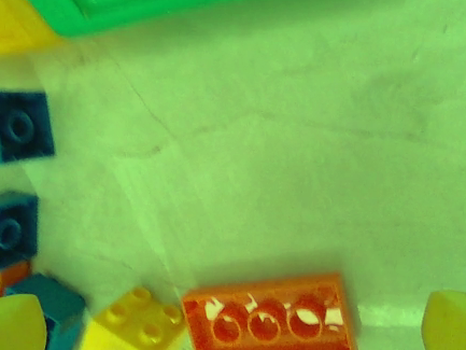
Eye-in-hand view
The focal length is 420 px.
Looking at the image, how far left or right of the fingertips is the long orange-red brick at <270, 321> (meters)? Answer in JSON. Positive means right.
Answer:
{"right_m": 0.016}
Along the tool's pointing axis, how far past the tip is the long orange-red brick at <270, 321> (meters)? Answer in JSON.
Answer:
{"estimate_m": 0.051}
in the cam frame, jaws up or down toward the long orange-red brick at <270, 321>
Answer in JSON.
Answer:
{"estimate": "down"}
